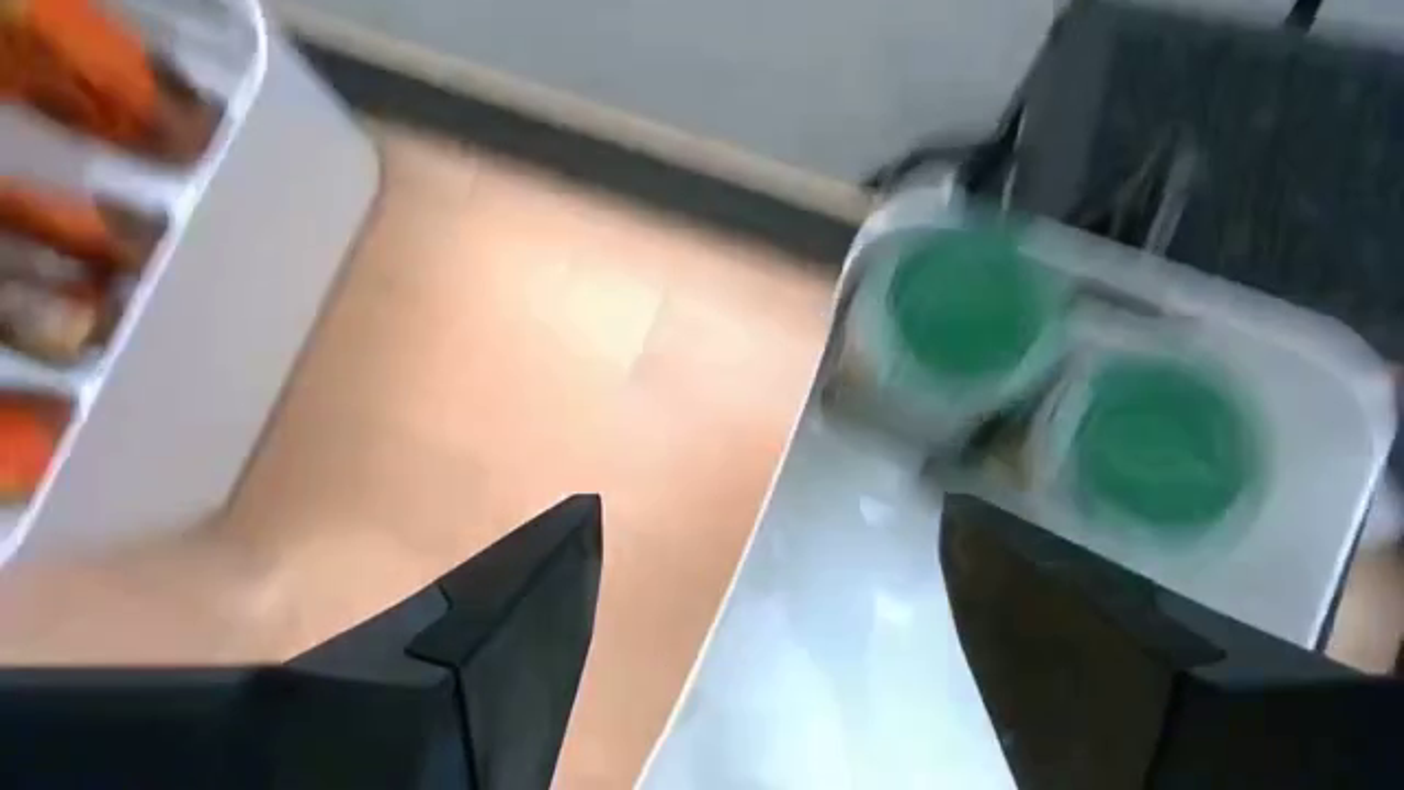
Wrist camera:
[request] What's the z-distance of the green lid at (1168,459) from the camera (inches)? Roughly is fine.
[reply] 6 in
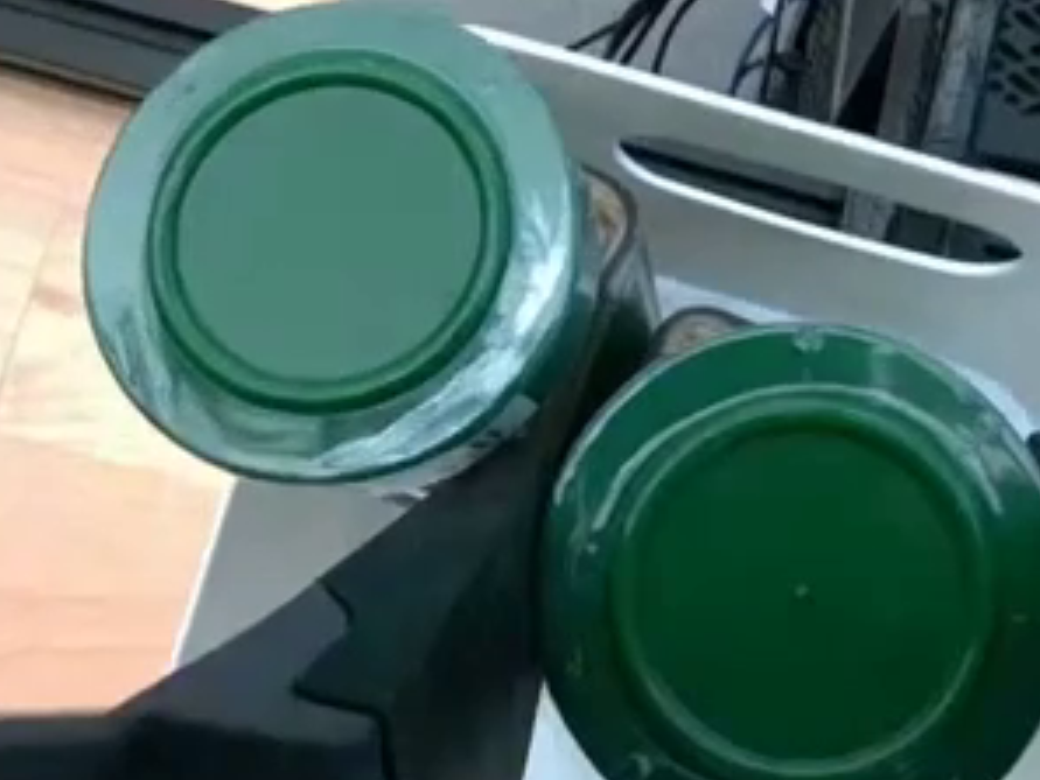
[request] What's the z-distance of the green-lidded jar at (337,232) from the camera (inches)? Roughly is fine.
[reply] 4 in
